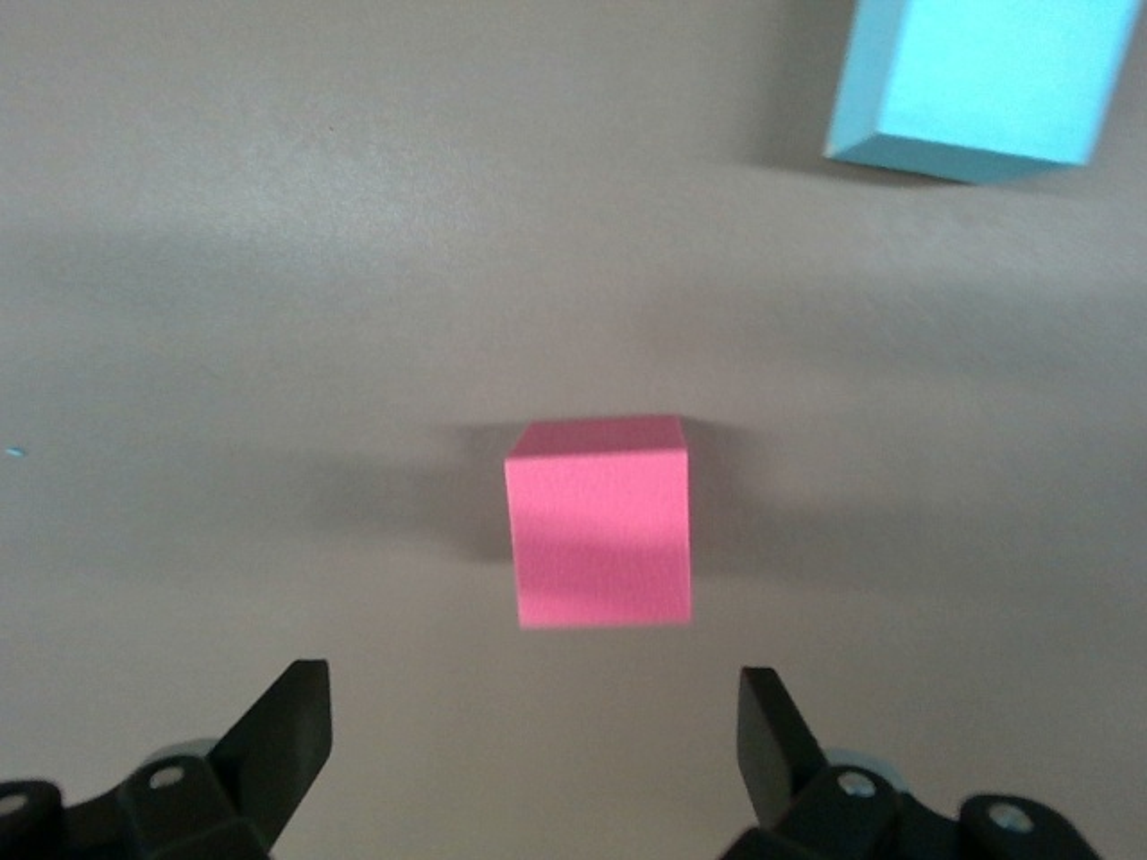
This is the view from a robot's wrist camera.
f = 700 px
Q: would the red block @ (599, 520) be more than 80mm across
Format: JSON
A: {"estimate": false}
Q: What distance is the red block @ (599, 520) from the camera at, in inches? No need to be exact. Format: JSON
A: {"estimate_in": 9}
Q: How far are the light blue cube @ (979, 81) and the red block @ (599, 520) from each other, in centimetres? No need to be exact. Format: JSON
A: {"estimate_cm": 17}
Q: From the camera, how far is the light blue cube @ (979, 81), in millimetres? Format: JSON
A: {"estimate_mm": 189}
